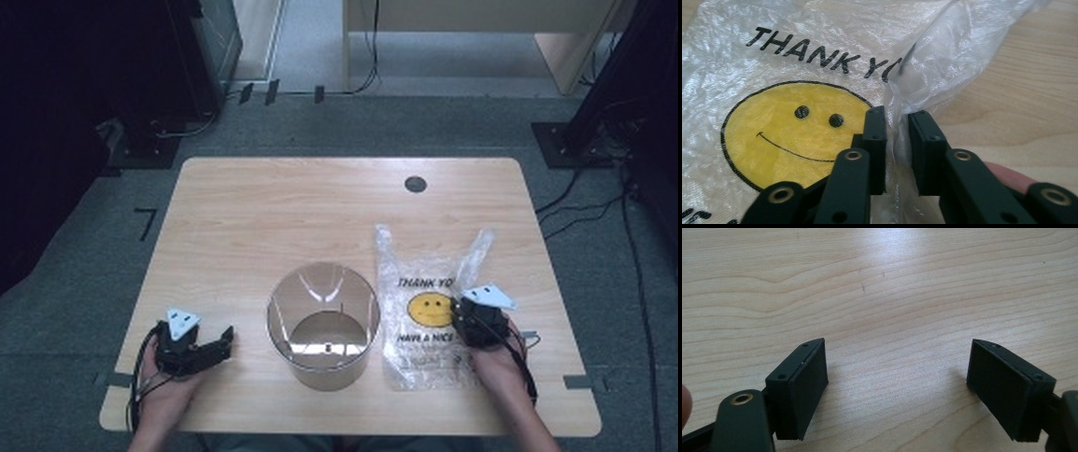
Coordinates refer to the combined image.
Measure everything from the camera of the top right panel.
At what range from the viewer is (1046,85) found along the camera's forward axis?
0.14m

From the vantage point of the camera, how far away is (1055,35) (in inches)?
6.76

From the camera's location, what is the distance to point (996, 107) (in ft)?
0.43

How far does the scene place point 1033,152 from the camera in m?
0.12

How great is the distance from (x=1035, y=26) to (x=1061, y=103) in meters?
0.08

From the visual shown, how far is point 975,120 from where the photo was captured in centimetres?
12.4

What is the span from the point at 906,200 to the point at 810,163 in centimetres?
4.1

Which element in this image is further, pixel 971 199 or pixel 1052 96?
pixel 1052 96

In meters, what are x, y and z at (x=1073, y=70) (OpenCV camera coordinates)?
(0.146, -0.031, 0.151)

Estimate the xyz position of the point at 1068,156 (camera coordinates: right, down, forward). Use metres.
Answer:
(0.108, 0.025, 0.115)

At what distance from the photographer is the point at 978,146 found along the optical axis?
0.379 feet

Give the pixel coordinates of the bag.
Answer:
(798, 60)

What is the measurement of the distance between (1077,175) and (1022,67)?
0.08m

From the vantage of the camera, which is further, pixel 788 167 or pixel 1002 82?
pixel 1002 82

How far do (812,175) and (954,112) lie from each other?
0.09 m

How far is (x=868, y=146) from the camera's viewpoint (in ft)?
0.24

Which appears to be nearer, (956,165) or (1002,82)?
(956,165)

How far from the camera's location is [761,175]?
0.08 meters
